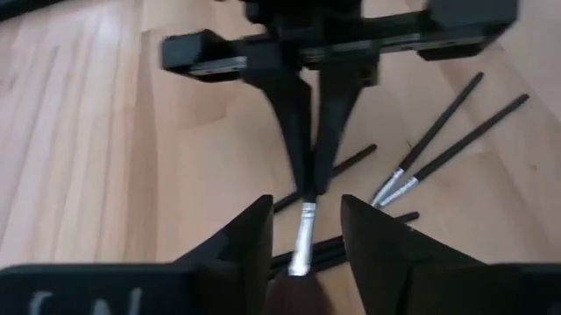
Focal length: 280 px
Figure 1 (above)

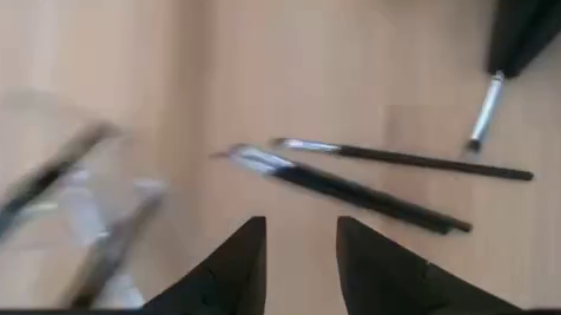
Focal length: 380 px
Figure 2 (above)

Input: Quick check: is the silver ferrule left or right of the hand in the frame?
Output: right
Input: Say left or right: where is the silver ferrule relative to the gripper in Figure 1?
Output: right
